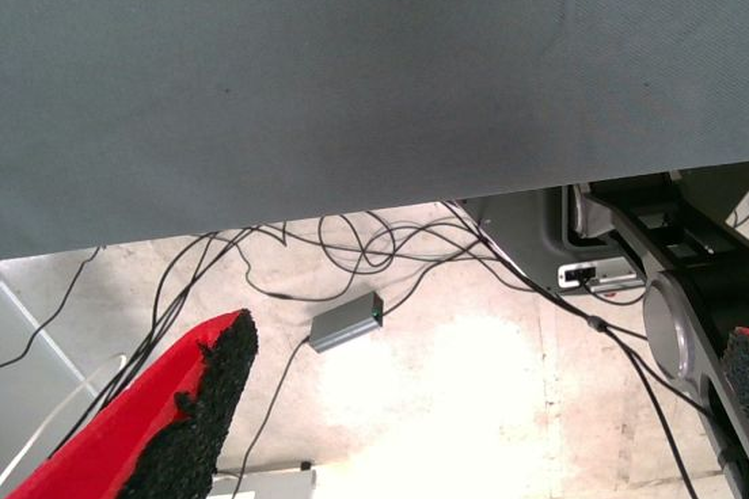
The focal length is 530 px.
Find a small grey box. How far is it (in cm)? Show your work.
Position in the image: (357, 316)
Endpoints: (310, 337), (381, 307)
Span in the image = √((381 − 310)² + (337 − 307)²) = 77 px
True span ≈ 21.3 cm
Distance = focal length × true span / span in the image = 530 × 21.3 / 77 = 146.6 cm
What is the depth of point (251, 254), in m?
1.338
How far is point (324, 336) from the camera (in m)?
1.401
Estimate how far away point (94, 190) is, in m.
0.211
